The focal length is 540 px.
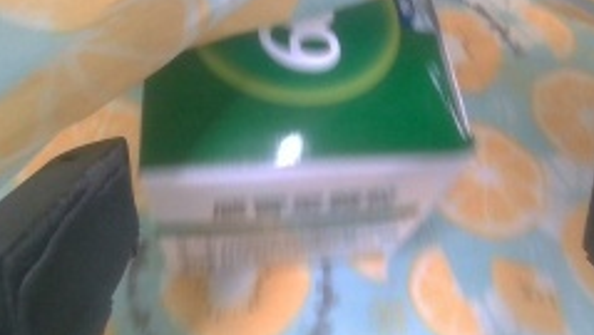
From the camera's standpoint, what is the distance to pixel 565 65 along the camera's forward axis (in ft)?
0.77

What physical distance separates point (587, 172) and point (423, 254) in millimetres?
80

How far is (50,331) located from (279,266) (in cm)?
11.4

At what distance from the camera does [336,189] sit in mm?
129

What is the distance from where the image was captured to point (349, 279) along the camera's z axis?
0.598 feet

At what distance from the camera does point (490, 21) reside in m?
0.24

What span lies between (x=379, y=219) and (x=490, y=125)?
3.53 inches

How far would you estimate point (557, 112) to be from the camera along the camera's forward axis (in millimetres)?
223

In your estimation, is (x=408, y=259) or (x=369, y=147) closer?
(x=369, y=147)

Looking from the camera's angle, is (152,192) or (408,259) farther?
(408,259)

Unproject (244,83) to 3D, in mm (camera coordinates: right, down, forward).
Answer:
(-12, -20, 124)

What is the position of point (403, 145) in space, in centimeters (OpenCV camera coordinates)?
(2.4, -0.5, 12.3)

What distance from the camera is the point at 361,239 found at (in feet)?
0.55

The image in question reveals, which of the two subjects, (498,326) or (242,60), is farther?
(498,326)

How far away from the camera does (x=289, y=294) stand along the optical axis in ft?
0.58

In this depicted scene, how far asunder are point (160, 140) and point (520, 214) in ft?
0.46

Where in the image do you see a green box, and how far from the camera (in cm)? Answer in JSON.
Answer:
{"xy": [304, 117], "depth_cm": 12.2}

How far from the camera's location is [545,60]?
234 millimetres
